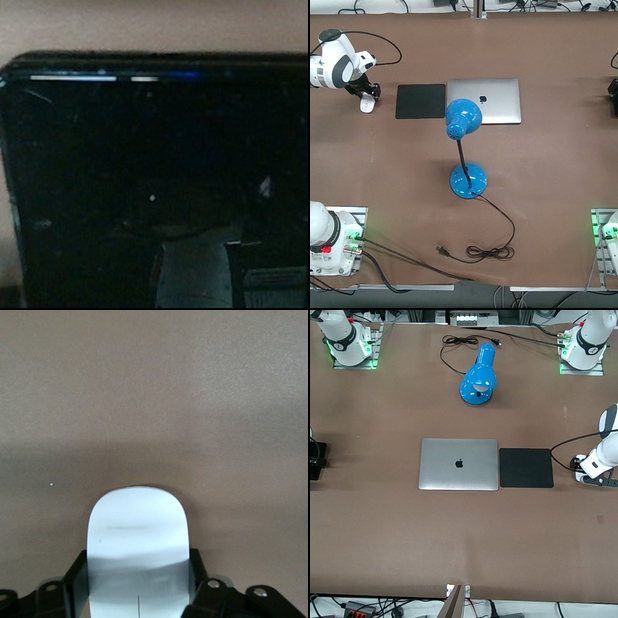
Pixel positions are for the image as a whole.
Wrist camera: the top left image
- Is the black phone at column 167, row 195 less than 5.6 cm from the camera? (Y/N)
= N.
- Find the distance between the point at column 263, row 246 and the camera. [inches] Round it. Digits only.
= 5
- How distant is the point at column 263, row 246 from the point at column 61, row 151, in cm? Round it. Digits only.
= 5
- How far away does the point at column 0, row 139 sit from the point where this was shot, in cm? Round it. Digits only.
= 12
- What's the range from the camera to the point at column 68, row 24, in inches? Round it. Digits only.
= 4
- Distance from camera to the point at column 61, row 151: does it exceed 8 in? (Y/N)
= N.
